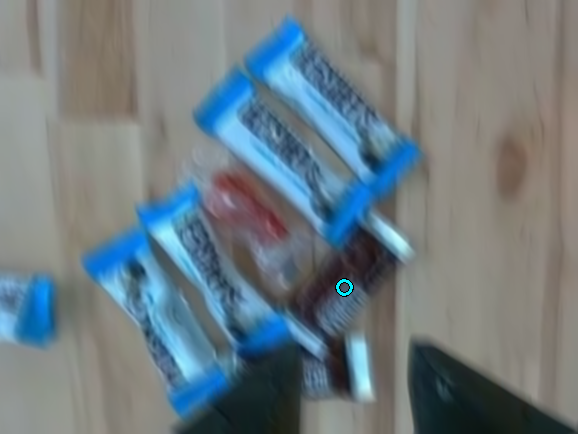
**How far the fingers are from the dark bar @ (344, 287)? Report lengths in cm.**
15.0 cm

